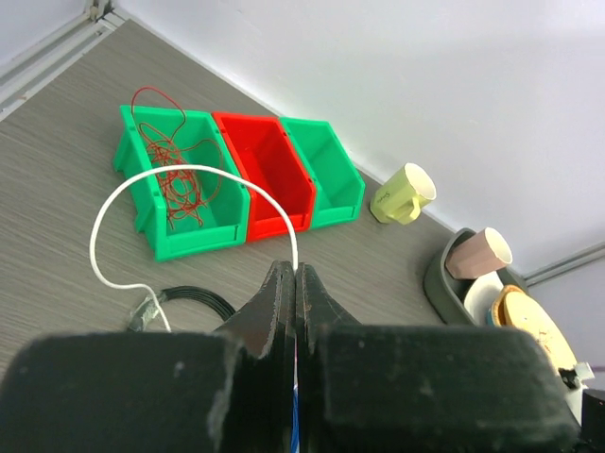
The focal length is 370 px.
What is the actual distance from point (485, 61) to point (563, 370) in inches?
20.02

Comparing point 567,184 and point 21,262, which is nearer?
point 21,262

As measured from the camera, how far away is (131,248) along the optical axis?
1.406 feet

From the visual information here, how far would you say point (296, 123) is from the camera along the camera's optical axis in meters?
0.611

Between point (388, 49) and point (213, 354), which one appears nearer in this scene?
point (213, 354)

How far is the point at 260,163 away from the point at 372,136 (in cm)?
28.4

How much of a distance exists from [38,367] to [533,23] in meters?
0.757

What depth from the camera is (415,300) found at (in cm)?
68.0

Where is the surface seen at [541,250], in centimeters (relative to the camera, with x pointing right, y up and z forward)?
(62.1, -5.8, 96.0)

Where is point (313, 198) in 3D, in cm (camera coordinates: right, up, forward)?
(1.5, 4.4, 55.2)

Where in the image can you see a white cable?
[190,167]

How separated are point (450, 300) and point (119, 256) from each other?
0.535m

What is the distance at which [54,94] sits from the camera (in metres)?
0.473

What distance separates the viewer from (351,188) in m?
0.644

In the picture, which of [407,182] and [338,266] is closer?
[338,266]

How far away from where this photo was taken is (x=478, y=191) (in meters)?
0.846

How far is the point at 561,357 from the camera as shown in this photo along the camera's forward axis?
2.319ft

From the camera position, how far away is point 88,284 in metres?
0.383
